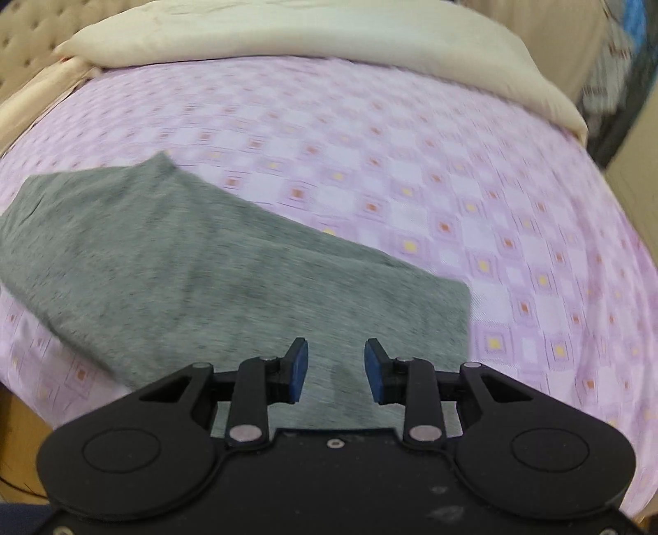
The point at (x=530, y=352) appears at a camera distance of 21.9 centimetres.
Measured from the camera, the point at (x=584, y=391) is 19.6 centimetres away.
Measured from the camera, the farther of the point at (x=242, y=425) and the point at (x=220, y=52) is the point at (x=220, y=52).
